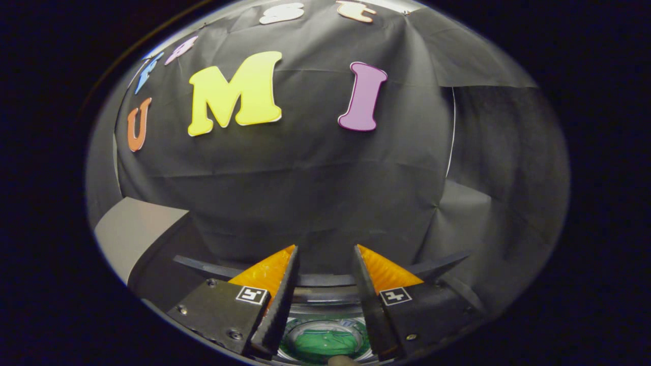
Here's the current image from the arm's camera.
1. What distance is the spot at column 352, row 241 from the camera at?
Roughly 523 millimetres.
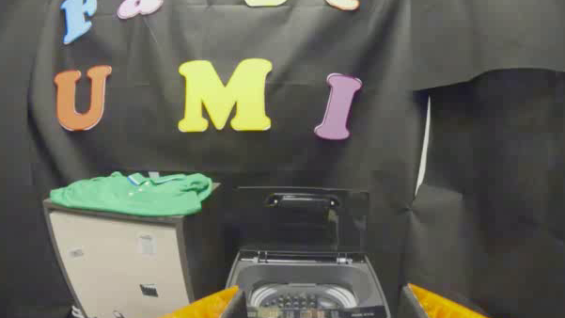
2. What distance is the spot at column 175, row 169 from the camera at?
Roughly 1201 millimetres.
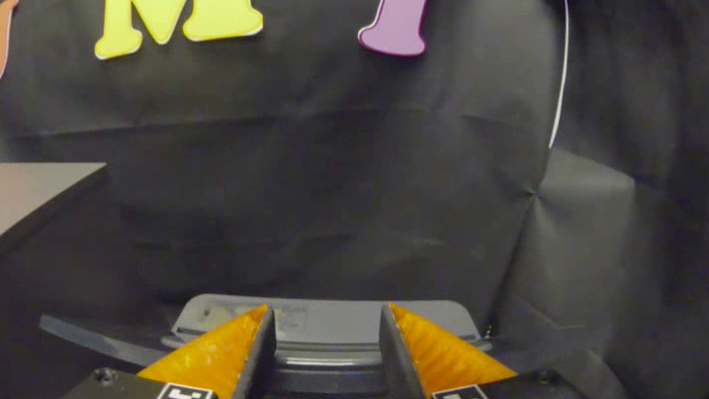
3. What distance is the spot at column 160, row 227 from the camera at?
Roughly 508 millimetres.
